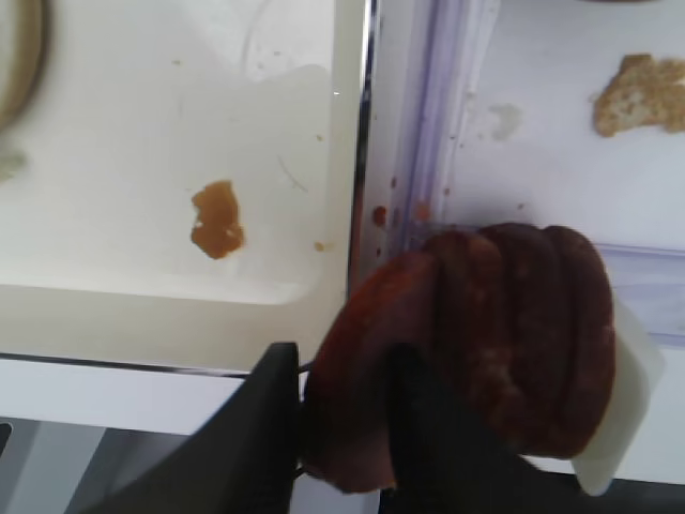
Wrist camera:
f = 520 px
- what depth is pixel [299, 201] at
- 15.7 cm
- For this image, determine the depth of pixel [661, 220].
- 15.5 cm
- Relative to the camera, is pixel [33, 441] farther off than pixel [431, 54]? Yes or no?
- yes
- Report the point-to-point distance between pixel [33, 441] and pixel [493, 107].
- 44.5 cm
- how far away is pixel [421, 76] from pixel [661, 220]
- 8.3 cm
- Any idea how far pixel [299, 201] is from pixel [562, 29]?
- 8.4 cm
